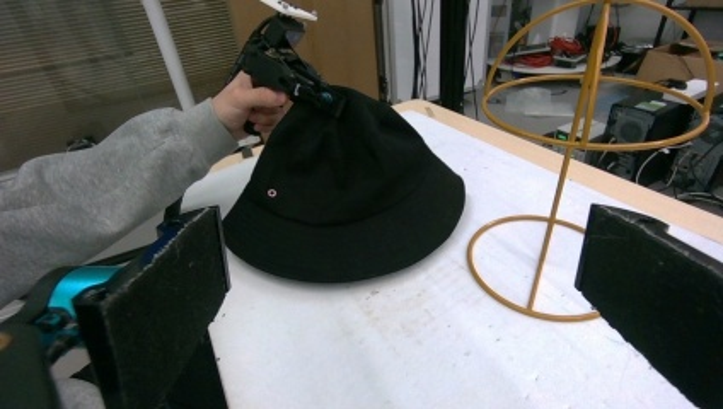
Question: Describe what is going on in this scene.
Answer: Someone in a grey sweatshirt is holding a black device by a black bucket hat, above a white-covered table. A gold wire stand is on the right, and two dark gripper jaws show at the sides of the view. Behind the table is a cluttered room with equipment and cables.

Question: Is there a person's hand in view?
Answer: Yes, a person's hand is in view at the upper left.

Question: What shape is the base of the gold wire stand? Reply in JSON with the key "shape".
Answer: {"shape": "circle"}

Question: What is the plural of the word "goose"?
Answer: Geese

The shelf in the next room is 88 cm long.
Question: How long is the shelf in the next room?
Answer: The shelf in the next room is 88 cm long.

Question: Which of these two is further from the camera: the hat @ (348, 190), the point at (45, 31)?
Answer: the point at (45, 31)

